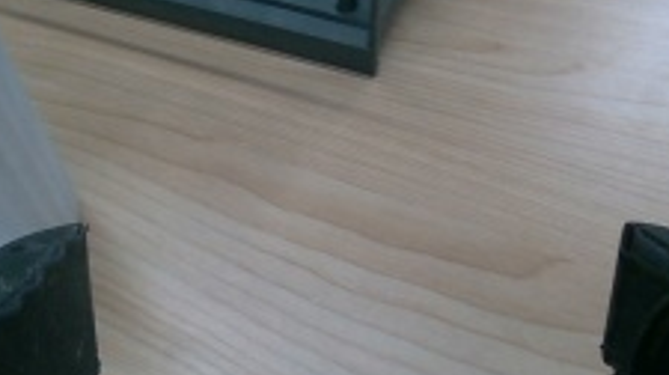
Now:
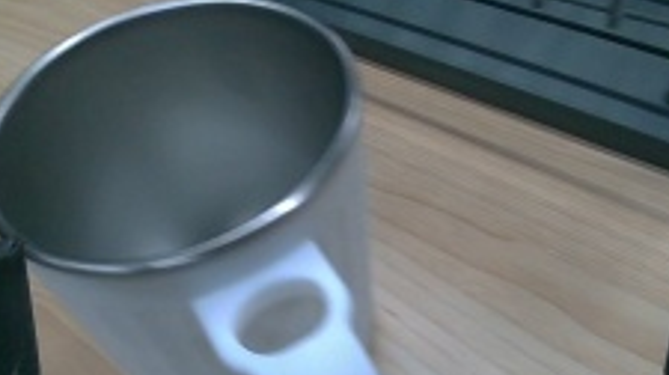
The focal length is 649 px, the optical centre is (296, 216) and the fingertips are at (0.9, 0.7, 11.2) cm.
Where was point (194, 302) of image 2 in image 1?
out of view
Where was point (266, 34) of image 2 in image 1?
out of view
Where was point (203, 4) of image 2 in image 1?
out of view
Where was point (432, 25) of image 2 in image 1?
out of view
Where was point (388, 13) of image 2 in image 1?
out of view
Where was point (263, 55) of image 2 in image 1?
out of view
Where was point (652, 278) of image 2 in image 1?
[324, 154]
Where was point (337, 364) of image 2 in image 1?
out of view
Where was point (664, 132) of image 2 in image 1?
[335, 35]
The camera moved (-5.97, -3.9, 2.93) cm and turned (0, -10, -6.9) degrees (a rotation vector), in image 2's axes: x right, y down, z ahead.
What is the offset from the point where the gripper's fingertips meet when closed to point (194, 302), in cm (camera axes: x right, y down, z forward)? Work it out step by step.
Same point in image 1: out of view, so can't triangulate
Depth by eye ≈ 12.2 cm
Right of the camera = (x - centre x) × depth / focal length = (194 - 296) × 12.2 / 649 = -1.9 cm
Down from the camera = (y - centre y) × depth / focal length = (302 - 216) × 12.2 / 649 = 1.6 cm
Offset = (right, down, depth) - fingertips = (-1.9, 1.6, 12.2) - (0.9, 0.7, 11.2) = (-2.8, 0.9, 1.0) cm
Would closing now pinch that exact spot? maybe
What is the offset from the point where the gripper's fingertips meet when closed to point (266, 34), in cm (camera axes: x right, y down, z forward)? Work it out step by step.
Same point in image 1: out of view, so can't triangulate
Depth by eye ≈ 16.8 cm
Right of the camera = (x - centre x) × depth / focal length = (266 - 296) × 16.8 / 649 = -0.8 cm
Down from the camera = (y - centre y) × depth / focal length = (34 - 216) × 16.8 / 649 = -4.7 cm
Offset = (right, down, depth) - fingertips = (-0.8, -4.7, 16.8) - (0.9, 0.7, 11.2) = (-1.7, -5.4, 5.6) cm
Would closing now pinch that exact spot? no
